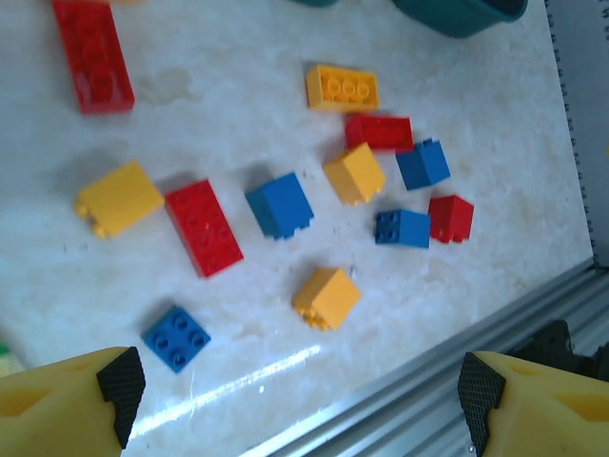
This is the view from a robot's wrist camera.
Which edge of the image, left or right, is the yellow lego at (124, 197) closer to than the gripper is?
Left.

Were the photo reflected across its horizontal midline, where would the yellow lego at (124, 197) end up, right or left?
Left.

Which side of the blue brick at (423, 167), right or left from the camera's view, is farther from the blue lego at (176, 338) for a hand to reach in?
Right.

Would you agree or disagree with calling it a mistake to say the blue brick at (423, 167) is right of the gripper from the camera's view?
Disagree.

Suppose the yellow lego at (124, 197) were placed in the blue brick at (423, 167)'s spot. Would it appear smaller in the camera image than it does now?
Yes.

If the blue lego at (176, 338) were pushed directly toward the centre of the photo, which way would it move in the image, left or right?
Right.

